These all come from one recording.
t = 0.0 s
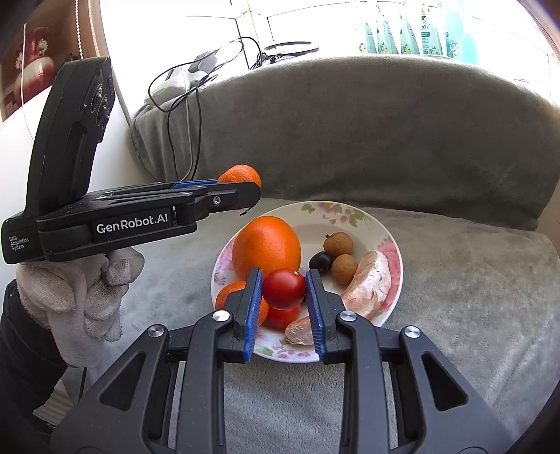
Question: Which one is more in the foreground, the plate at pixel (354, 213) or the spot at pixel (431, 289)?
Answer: spot at pixel (431, 289)

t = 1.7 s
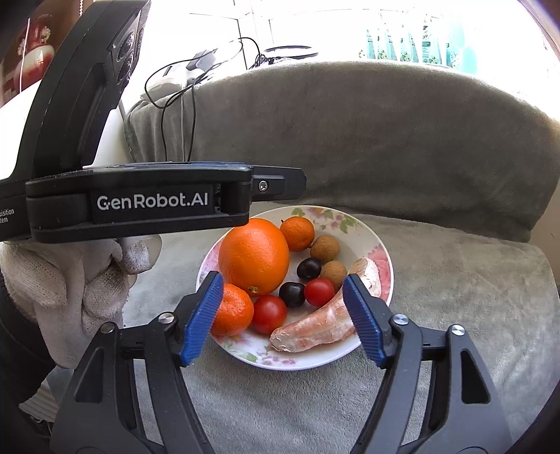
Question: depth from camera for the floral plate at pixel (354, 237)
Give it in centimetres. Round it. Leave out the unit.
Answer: 21

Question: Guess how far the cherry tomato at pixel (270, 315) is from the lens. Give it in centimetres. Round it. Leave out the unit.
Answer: 16

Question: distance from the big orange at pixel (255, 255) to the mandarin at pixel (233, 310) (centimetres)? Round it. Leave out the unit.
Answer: 5

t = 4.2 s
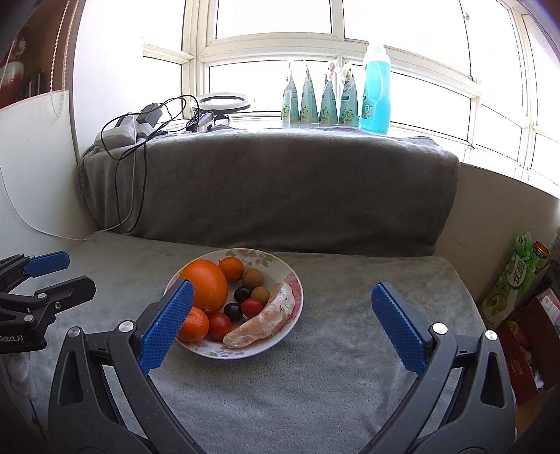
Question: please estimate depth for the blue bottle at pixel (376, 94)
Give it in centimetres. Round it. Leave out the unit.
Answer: 50

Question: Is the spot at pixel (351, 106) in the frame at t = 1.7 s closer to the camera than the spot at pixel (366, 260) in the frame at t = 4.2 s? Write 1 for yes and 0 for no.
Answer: 1

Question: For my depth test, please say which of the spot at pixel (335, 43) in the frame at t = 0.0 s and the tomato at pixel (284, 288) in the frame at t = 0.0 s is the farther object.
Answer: spot at pixel (335, 43) in the frame at t = 0.0 s

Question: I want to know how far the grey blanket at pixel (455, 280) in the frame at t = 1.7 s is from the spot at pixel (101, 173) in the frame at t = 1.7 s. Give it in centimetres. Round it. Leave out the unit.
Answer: 27

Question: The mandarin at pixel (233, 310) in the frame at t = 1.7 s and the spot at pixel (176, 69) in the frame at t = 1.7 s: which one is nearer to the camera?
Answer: mandarin at pixel (233, 310) in the frame at t = 1.7 s

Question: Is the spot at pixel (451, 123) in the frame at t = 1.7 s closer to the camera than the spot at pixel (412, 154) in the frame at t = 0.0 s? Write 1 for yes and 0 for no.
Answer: 1

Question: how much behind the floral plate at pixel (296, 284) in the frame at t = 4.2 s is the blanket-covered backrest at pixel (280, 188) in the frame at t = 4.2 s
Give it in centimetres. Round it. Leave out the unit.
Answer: 8

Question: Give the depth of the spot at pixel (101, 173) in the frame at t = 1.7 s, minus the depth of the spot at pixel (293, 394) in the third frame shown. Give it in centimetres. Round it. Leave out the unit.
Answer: -12

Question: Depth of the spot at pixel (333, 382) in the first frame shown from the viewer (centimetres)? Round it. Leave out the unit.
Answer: 13

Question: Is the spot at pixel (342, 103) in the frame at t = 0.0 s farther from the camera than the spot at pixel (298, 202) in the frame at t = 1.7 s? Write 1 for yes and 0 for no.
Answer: 0

